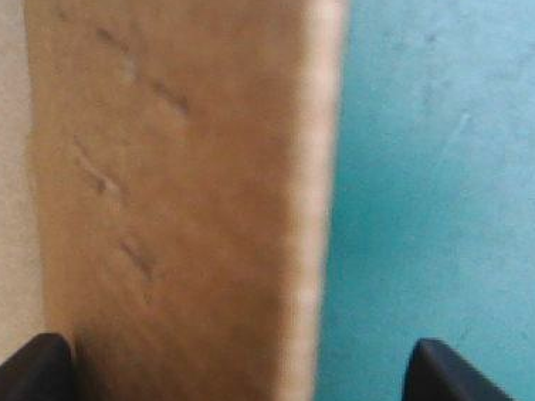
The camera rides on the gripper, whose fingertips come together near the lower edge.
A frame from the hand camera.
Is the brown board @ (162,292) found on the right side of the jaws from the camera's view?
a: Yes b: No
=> b: No
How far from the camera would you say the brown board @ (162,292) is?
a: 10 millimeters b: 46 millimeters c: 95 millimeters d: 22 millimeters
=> c: 95 millimeters
